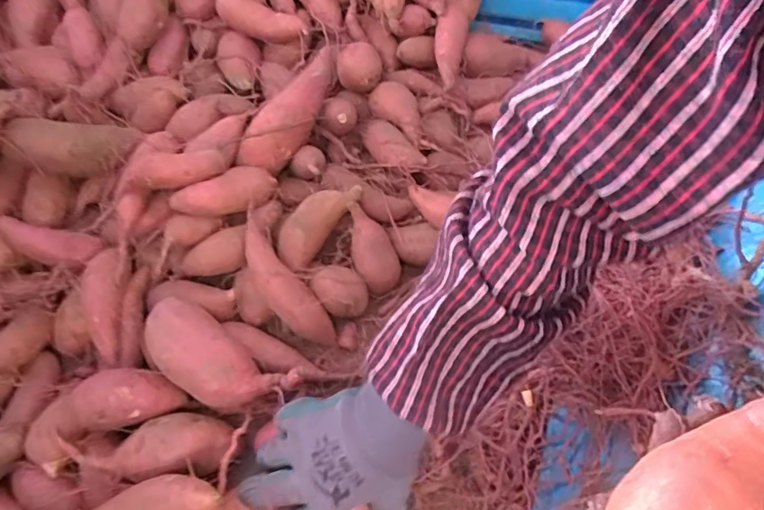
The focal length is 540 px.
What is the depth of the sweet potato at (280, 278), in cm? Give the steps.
Endpoints: (246, 221), (335, 344)
Real size ≈ 15.8 cm
Size in pixels = √((335 − 246)² + (344 − 221)²) = 152 px
Depth = focal length × real size ÷ size in pixels = 540 × 15.8 ÷ 152 = 56.1 cm
